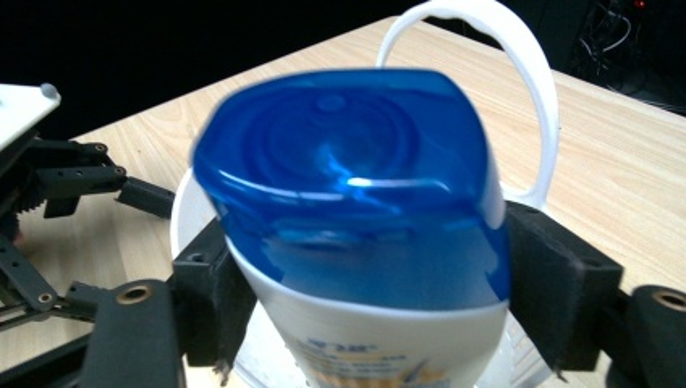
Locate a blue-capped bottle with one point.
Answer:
[356,219]

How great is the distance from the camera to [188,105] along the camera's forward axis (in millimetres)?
391

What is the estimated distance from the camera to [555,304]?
0.071m

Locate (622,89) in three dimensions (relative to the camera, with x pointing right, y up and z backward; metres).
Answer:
(1.130, 0.421, -1.411)

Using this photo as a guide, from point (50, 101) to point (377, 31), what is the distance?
0.400m

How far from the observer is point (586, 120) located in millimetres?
308

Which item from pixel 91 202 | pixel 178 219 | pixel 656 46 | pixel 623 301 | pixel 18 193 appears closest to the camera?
pixel 623 301

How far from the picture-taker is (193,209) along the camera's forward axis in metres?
0.151

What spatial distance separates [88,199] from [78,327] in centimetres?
12.7

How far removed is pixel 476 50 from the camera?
0.413 metres

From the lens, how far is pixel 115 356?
0.165 feet

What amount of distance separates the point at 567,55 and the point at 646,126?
38.94 inches

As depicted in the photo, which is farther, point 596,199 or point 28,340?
point 596,199

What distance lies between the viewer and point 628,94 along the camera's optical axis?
1391 mm

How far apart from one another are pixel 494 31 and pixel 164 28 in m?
0.799

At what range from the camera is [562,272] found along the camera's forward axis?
0.069m

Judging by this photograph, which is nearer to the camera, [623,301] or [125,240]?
[623,301]

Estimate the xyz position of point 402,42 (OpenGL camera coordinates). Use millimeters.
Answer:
(76, 192, -447)
